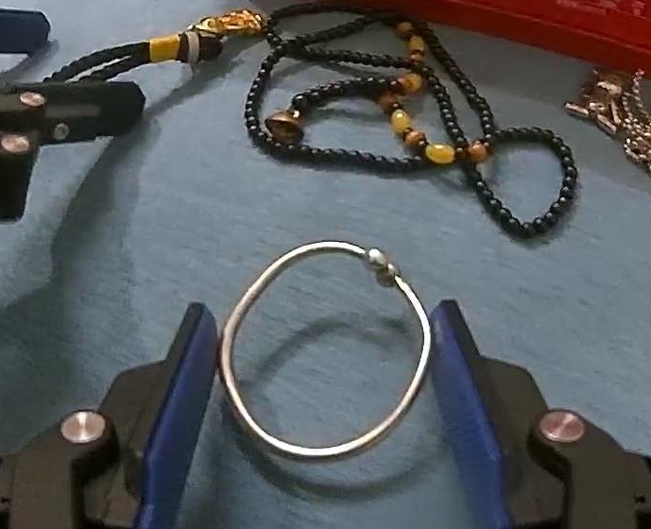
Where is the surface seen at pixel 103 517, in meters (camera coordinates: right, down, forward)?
(-0.028, 0.033, 0.066)

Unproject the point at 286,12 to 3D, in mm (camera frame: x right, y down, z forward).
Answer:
(-15, -93, 201)

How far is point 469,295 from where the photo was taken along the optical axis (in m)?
0.141

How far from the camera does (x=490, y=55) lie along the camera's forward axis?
18.2cm

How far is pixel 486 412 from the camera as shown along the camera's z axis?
0.281ft

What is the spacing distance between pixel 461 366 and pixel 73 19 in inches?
8.64

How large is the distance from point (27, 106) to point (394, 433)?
12.0 cm

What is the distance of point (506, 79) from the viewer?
0.176 metres

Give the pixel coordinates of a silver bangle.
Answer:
[323, 442]

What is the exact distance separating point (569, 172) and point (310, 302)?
0.080 metres

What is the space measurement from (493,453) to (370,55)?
0.489ft

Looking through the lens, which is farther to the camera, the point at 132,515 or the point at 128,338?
the point at 128,338

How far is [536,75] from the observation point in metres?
0.176

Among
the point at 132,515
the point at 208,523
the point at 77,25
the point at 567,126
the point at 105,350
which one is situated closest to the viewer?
the point at 132,515

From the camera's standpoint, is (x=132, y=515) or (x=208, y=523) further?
(x=208, y=523)

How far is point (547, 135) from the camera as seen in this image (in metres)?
0.158

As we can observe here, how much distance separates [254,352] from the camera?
140 millimetres

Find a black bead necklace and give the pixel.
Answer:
[441, 154]

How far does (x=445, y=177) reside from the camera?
15.9 centimetres
